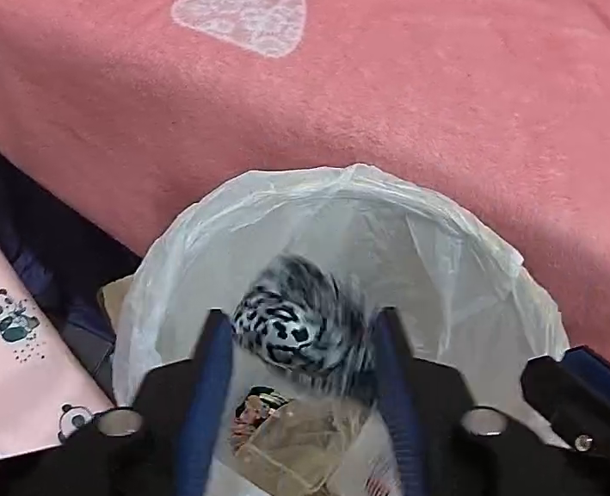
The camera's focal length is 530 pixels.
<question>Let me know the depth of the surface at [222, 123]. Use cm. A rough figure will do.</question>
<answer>roughly 37cm</answer>
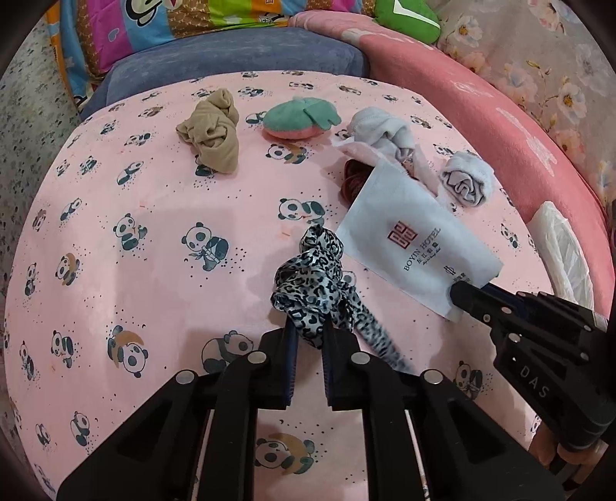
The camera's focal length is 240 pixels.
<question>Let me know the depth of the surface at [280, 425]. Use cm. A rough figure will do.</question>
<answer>roughly 11cm</answer>
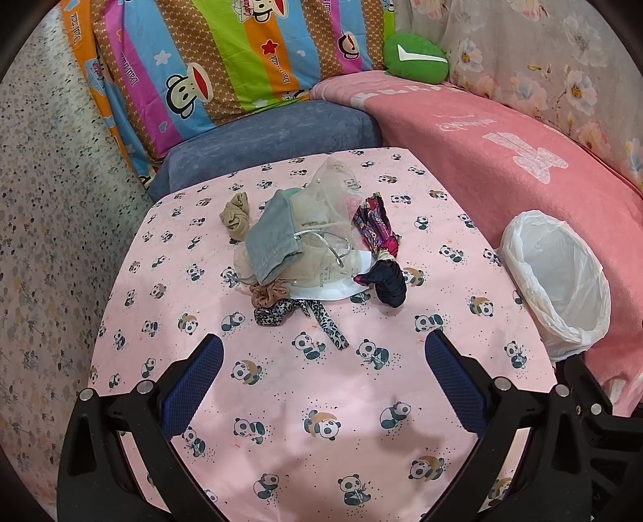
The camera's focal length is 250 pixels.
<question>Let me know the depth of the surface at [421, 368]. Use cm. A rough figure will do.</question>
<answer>roughly 23cm</answer>
